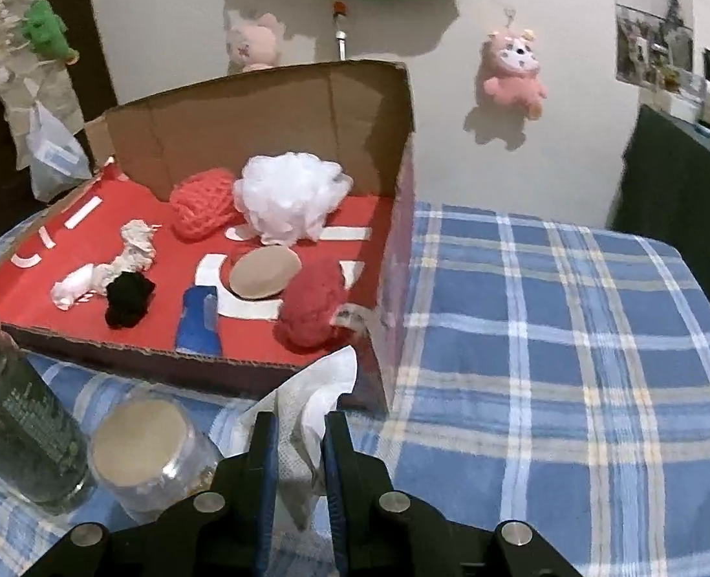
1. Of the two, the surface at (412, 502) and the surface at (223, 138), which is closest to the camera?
the surface at (412, 502)
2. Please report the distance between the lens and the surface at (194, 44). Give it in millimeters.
roughly 1101 millimetres
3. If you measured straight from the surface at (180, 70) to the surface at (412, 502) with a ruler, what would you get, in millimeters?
roughly 1504 millimetres
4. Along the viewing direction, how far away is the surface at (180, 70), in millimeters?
roughly 1171 millimetres
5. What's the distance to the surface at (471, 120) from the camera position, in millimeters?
roughly 1095 millimetres
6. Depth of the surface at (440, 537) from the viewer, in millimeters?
roughly 62 millimetres
